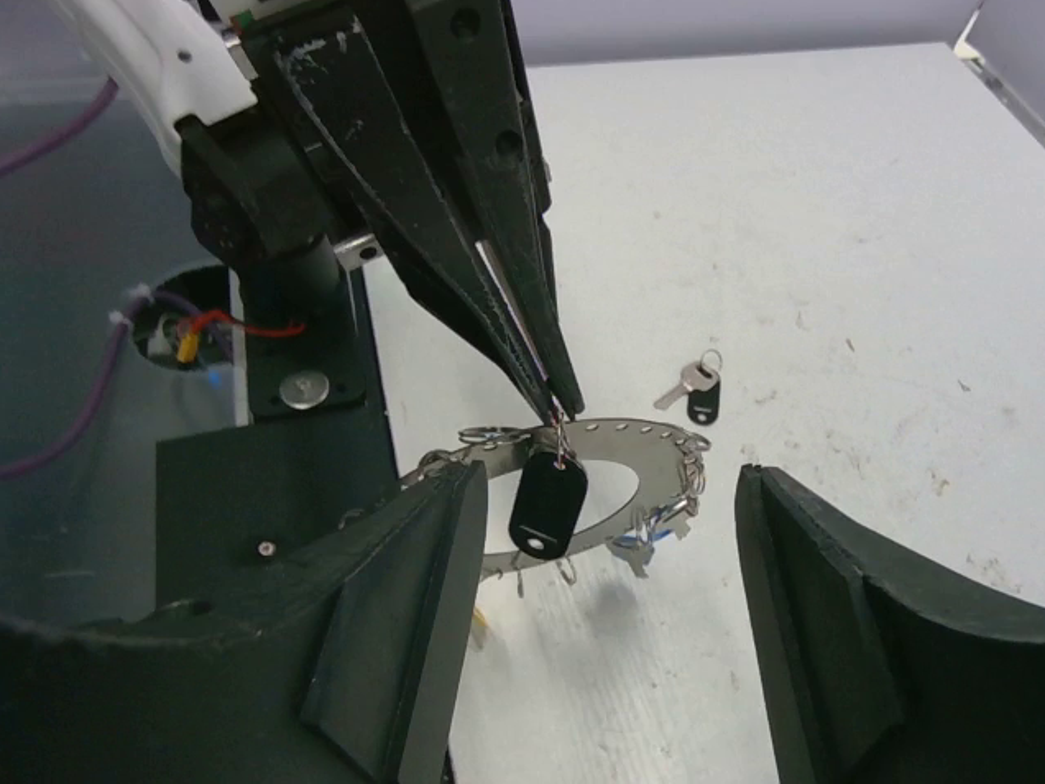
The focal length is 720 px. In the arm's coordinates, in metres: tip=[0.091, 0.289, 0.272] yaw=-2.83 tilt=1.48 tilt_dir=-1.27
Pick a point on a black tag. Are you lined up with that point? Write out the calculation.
Black tag: at (549, 500)
Going straight down, the gripper lands at: (552, 722)
Gap right in the picture ~ -0.011 m
Gap up in the picture ~ 0.032 m
Picture right, in the arm's axes = (cos(yaw), sin(yaw)) = (cos(-2.83), sin(-2.83)) = (-0.952, -0.307)
Picture up, in the arm's axes = (-sin(yaw), cos(yaw)) = (0.307, -0.952)
Move = gap right * picture right + gap up * picture up = -0.011 * (-0.952, -0.307) + 0.032 * (0.307, -0.952) = (0.020, -0.027) m
Goal = tip + move = (0.091, 0.289) + (0.020, -0.027) = (0.111, 0.262) m
Distance to move = sqrt(0.020**2 + (-0.027)**2) = 0.034 m
Lined up (within 0.02 m)? 0.034 >= 0.02, so no
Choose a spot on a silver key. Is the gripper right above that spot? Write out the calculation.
Silver key: at (699, 380)
Going straight down, the gripper lands at: (552, 722)
Gap right in the picture ~ 0.092 m
Gap up in the picture ~ 0.228 m
Picture right, in the arm's axes = (cos(yaw), sin(yaw)) = (cos(-2.83), sin(-2.83)) = (-0.952, -0.307)
Picture up, in the arm's axes = (-sin(yaw), cos(yaw)) = (0.307, -0.952)
Move = gap right * picture right + gap up * picture up = 0.092 * (-0.952, -0.307) + 0.228 * (0.307, -0.952) = (-0.018, -0.245) m
Goal = tip + move = (0.091, 0.289) + (-0.018, -0.245) = (0.073, 0.044) m
Distance to move = sqrt((-0.018)**2 + (-0.245)**2) = 0.246 m
Lined up (within 0.02 m)? 0.246 >= 0.02, so no
